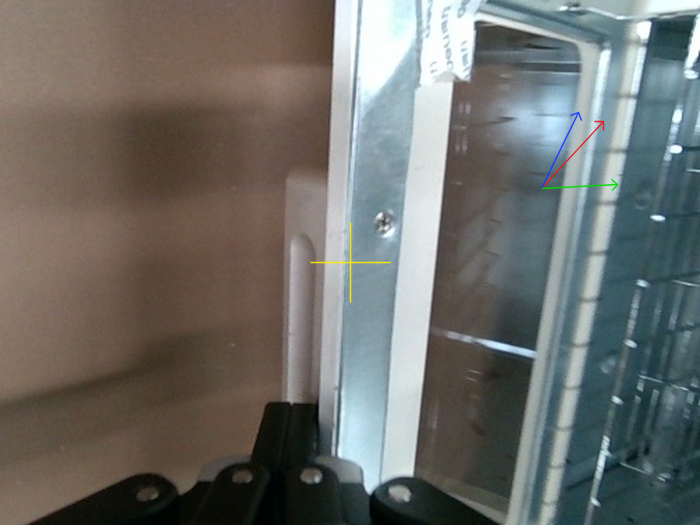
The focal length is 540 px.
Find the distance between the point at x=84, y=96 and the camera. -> 6.5 inches.
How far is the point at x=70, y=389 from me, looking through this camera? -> 7.4 inches.
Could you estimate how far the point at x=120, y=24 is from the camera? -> 6.5 inches.
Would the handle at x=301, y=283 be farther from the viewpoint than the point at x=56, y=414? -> No.
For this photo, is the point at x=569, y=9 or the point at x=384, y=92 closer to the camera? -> The point at x=384, y=92.
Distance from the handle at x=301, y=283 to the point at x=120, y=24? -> 4.0 inches.
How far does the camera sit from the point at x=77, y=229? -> 6.9 inches.
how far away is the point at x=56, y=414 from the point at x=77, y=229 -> 2.7 inches.
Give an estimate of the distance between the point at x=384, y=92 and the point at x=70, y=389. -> 6.0 inches.
